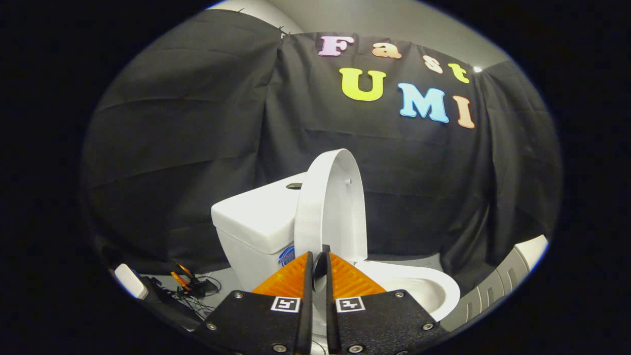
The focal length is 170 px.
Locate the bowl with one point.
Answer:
(425, 290)

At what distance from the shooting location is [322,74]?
971mm

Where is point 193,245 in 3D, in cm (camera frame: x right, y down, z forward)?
(-64.2, 38.7, 61.5)

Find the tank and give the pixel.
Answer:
(255, 216)

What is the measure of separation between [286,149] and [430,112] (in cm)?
99.5

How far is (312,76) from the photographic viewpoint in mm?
975

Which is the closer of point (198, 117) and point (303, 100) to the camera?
point (198, 117)

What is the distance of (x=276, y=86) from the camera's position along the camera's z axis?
1.02 metres

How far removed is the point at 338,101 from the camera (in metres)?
0.98

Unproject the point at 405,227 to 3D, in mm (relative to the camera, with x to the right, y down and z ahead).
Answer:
(588, 376, 930)

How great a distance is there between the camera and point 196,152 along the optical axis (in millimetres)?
672

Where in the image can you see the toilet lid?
(331, 204)

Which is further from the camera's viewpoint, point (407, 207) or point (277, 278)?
point (407, 207)

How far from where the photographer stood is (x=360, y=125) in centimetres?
95.8

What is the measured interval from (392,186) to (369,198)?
0.525 ft

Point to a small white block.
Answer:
[130, 281]

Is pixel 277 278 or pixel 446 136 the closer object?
pixel 277 278

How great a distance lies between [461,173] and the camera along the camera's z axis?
77.8 cm

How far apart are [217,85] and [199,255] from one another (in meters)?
1.08

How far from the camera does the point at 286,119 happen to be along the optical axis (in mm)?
1049

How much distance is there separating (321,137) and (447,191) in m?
0.93
